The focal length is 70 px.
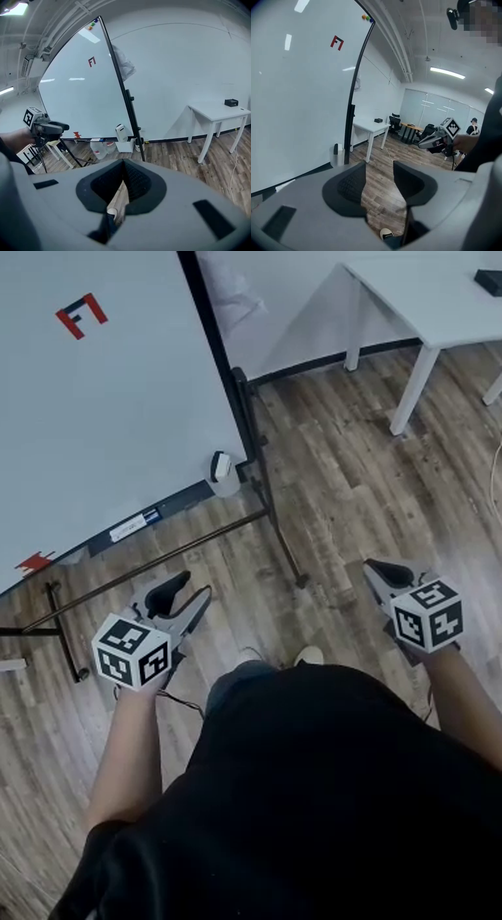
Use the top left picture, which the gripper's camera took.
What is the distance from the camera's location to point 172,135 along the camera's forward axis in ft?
4.504

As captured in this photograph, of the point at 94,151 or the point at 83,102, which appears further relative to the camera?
the point at 94,151

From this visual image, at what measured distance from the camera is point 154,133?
147.6cm

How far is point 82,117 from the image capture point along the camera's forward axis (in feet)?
1.931

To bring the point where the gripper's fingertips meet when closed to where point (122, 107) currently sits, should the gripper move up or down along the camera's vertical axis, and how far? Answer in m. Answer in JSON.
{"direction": "up", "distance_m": 0.163}

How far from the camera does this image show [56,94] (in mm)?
559

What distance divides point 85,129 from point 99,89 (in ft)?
1.340

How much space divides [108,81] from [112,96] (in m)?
0.095

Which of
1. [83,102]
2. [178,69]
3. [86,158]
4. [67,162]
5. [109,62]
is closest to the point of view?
[109,62]

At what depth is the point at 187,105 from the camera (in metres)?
1.053

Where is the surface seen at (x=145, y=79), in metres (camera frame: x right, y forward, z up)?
(0.335, 1.065, 0.749)

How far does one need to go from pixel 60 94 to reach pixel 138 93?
1.121m

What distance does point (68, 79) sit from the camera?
17.67 inches

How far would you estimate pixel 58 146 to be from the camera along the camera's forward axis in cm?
190.7

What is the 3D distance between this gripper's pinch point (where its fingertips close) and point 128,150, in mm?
1488

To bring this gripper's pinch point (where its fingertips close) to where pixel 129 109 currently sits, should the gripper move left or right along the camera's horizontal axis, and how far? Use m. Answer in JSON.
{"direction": "right", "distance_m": 0.037}

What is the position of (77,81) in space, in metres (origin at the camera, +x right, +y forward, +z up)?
(-0.360, 0.442, 0.329)

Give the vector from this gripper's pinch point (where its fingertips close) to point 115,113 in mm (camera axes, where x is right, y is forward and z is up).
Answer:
(-55, 376, 134)

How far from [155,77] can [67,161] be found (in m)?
2.417

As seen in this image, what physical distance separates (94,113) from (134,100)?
91.7 cm

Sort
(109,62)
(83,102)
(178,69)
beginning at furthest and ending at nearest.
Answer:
(178,69), (83,102), (109,62)

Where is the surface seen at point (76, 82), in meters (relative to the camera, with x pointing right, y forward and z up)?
(-0.372, 0.446, 0.330)

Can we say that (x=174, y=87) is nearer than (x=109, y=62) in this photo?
No

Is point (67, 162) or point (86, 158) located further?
point (86, 158)

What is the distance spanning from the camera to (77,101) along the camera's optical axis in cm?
52.7

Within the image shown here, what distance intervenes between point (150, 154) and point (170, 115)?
2.661 feet

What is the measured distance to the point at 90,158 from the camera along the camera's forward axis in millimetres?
1532
